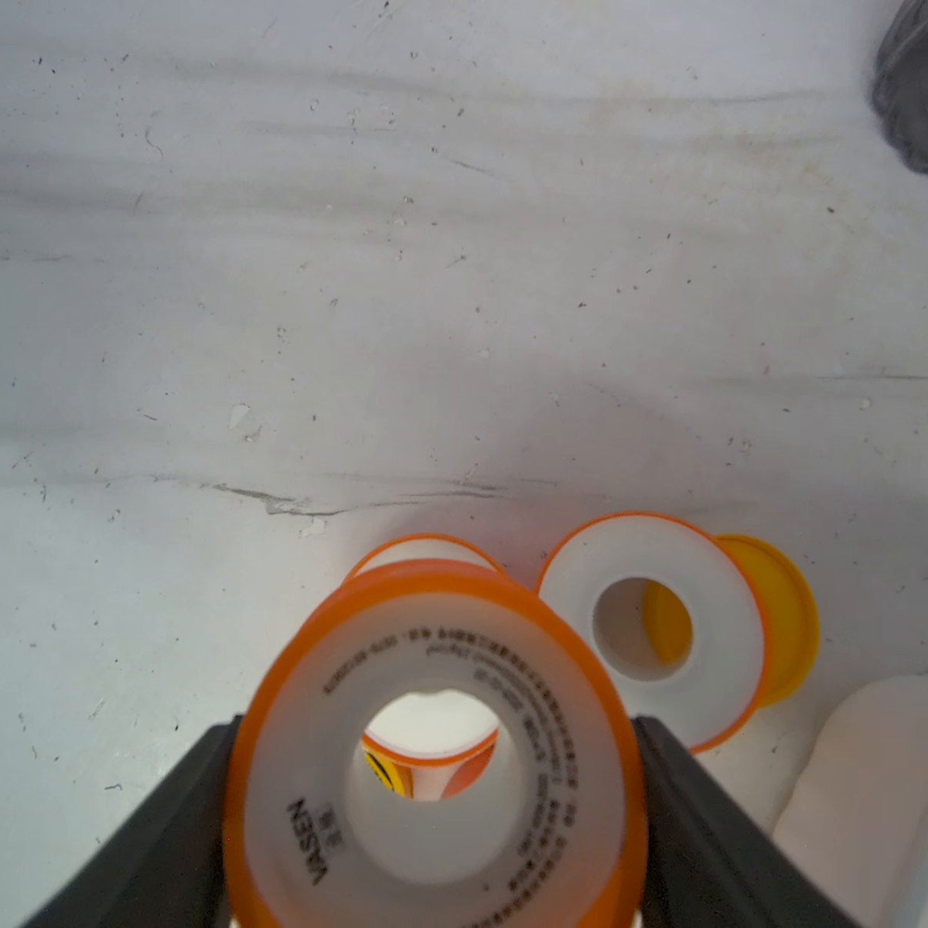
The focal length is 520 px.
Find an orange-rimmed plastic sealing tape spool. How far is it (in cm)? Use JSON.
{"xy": [527, 852], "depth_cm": 8.9}
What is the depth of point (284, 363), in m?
0.224
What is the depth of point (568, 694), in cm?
8.9
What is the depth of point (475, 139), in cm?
24.2
